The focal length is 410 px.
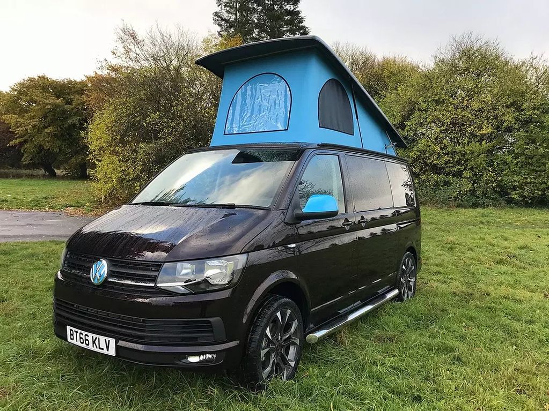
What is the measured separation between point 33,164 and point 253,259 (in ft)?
134

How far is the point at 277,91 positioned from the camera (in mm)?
6941

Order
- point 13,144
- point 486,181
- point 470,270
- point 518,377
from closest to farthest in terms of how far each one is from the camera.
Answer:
point 518,377
point 470,270
point 486,181
point 13,144

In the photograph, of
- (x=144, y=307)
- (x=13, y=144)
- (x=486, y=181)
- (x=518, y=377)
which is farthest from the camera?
(x=13, y=144)

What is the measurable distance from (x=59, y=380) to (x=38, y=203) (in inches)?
557

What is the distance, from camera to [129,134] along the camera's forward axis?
13414mm

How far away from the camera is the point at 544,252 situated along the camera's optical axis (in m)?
8.49

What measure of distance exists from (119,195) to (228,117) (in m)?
8.55

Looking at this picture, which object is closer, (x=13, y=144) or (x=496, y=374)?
(x=496, y=374)

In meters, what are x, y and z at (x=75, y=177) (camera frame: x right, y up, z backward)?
(-16.38, 2.30, -33.81)

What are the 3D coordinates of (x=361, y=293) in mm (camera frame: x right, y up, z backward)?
(906, -922, -4270)

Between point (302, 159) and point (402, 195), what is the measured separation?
241 centimetres

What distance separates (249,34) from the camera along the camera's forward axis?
1158 inches

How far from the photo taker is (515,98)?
49.9 ft

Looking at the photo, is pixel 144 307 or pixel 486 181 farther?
pixel 486 181

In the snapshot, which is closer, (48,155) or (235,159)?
(235,159)

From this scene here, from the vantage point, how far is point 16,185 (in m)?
23.2

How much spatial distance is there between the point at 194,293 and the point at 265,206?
3.11 feet

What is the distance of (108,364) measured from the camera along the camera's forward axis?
3.24m

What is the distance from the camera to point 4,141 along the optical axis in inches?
1503

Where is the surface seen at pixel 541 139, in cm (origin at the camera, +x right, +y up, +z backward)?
(961, 237, -1474)

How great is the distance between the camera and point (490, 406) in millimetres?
2908

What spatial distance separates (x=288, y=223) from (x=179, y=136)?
10804 millimetres
